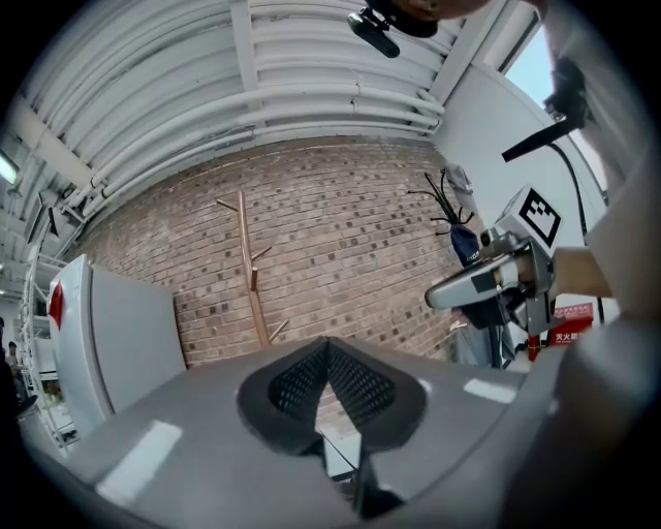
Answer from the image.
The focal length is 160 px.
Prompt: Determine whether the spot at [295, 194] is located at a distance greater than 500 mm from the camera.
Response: Yes.

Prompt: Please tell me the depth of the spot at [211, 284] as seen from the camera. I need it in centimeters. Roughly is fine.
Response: Measured from the camera, the spot at [211, 284] is 75 cm away.

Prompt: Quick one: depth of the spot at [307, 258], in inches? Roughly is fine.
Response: The camera is separated from the spot at [307, 258] by 34 in.

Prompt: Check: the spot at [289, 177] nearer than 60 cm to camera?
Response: No.

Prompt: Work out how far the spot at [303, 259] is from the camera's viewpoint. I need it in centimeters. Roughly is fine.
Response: The estimated depth of the spot at [303, 259] from the camera is 85 cm.

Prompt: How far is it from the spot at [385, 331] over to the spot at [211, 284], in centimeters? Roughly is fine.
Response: The distance from the spot at [385, 331] to the spot at [211, 284] is 102 cm.

